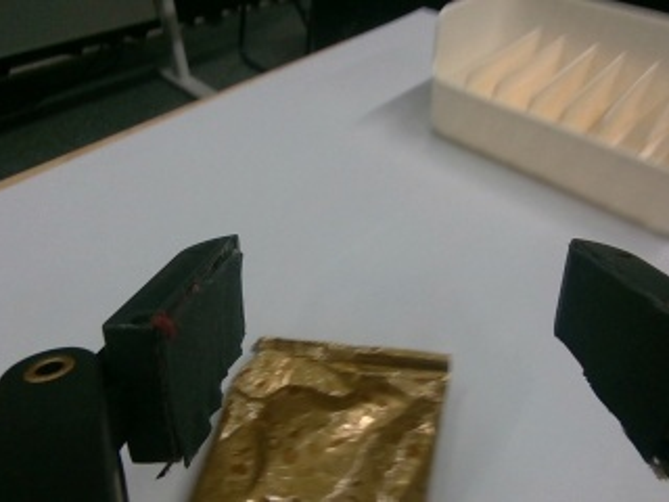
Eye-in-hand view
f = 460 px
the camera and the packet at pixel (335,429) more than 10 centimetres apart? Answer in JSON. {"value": true}
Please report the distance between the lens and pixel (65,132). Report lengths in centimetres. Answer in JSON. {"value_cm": 156.9}
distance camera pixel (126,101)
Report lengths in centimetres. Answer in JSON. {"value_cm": 171.1}
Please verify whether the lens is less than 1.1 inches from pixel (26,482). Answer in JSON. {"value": false}
